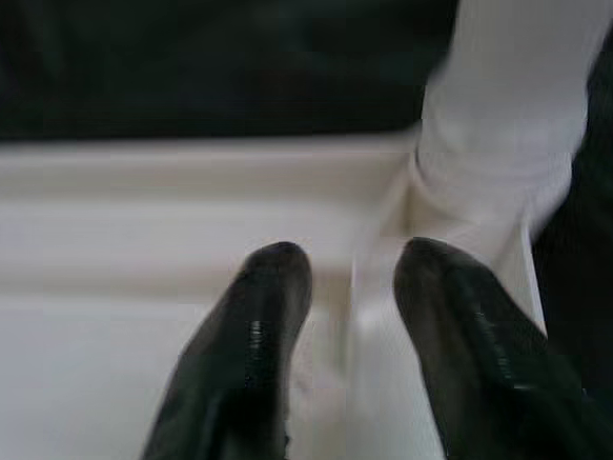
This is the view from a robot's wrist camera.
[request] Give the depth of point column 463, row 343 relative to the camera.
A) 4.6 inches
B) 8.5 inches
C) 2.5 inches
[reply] C) 2.5 inches
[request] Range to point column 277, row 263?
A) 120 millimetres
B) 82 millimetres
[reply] B) 82 millimetres
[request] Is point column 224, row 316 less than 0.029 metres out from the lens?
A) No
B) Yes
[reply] A) No
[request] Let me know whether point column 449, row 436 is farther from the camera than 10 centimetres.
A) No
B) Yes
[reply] A) No
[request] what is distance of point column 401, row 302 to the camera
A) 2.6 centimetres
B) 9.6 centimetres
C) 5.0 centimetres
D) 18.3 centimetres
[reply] B) 9.6 centimetres
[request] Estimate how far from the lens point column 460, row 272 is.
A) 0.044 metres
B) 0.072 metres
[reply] B) 0.072 metres
